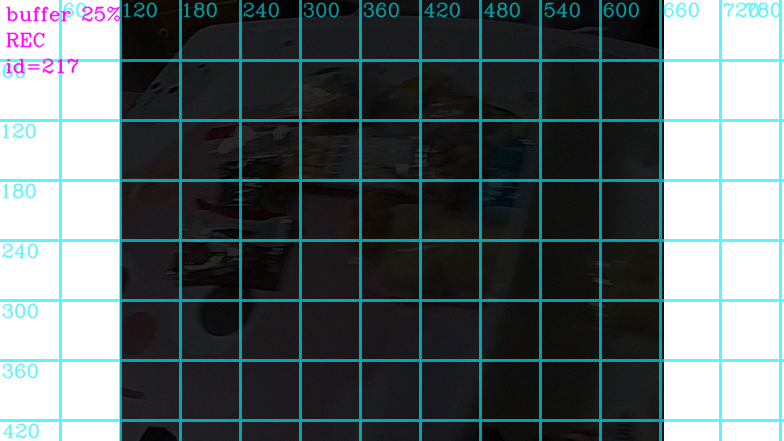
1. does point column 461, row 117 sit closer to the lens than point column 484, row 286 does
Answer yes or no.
no
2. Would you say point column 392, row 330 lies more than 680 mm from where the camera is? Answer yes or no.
no
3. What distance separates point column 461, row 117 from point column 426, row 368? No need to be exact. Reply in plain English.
Taking depth into account, point column 461, row 117 and point column 426, row 368 are 176 mm apart.
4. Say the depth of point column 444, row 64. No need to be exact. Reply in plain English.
Relative to the camera, point column 444, row 64 sits at a depth of 457 mm.
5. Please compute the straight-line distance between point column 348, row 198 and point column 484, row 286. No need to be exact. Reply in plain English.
A straight line from point column 348, row 198 to point column 484, row 286 would be 129 mm long.
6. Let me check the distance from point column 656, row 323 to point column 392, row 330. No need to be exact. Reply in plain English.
In the real scene, point column 656, row 323 and point column 392, row 330 are separated by 159 mm, point to point.
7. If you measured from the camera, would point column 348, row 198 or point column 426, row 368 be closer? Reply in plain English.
Comparing point column 348, row 198 and point column 426, row 368, the smaller distance from the camera belongs to point column 426, row 368.
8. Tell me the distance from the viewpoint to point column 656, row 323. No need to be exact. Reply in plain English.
The distance from the camera to point column 656, row 323 is 254 mm.
